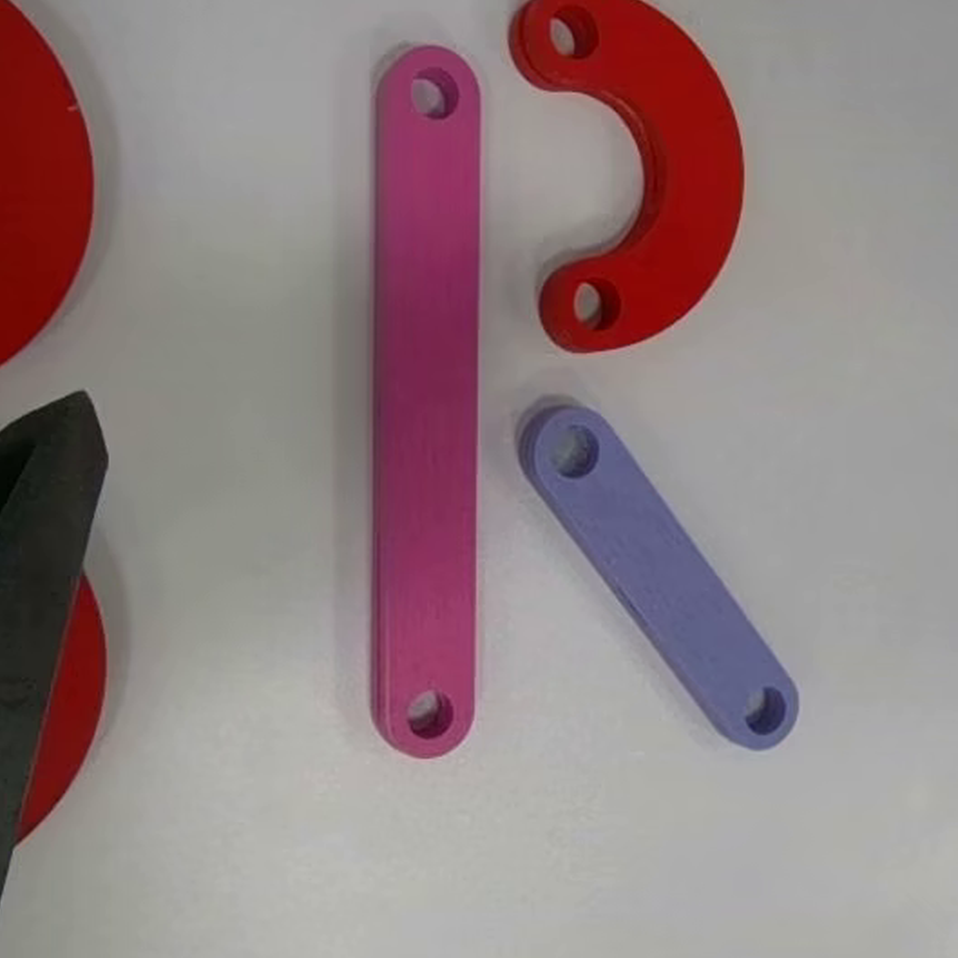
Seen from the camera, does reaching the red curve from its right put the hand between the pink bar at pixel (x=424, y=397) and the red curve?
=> no
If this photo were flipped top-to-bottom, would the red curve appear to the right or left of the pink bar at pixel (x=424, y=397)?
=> right
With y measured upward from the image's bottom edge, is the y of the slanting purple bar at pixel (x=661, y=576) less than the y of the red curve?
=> yes
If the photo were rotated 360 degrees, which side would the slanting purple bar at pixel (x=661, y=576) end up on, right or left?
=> right
